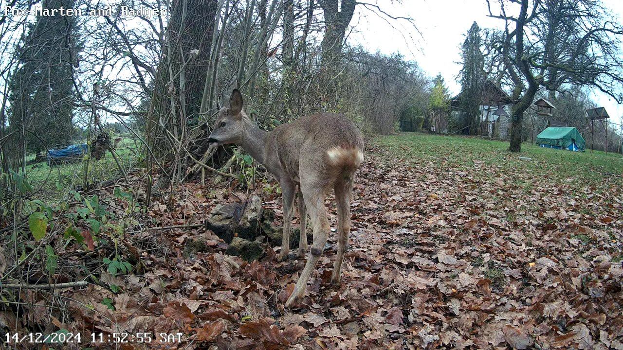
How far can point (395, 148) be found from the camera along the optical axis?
19.9 meters

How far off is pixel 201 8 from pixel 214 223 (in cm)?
462

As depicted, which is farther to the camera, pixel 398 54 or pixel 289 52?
pixel 398 54

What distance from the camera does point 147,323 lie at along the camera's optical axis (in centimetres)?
288

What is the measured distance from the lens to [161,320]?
293 cm

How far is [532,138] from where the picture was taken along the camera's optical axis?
33.3 meters

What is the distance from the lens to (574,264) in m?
4.50

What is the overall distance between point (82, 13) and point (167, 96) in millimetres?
1549

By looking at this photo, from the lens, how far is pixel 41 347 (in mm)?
2436

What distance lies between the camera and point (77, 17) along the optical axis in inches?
153

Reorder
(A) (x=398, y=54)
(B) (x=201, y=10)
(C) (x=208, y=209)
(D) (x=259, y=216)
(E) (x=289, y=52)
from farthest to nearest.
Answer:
(A) (x=398, y=54), (E) (x=289, y=52), (B) (x=201, y=10), (C) (x=208, y=209), (D) (x=259, y=216)

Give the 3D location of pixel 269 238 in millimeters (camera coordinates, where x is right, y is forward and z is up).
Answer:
(-543, 4887, -825)

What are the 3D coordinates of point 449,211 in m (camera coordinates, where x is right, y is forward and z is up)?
(2.49, 6.85, -0.66)

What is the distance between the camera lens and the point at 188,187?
6.85 m

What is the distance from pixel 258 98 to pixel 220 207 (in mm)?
4586

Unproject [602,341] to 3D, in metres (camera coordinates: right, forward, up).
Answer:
(2.33, 3.04, -1.34)

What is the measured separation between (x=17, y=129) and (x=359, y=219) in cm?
473

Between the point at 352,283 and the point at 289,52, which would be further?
the point at 289,52

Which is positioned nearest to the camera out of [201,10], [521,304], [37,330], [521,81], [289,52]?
[37,330]

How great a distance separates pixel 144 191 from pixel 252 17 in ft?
14.2

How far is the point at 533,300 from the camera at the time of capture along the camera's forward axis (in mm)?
3645

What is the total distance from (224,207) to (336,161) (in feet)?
6.85

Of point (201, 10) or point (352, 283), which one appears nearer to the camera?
point (352, 283)
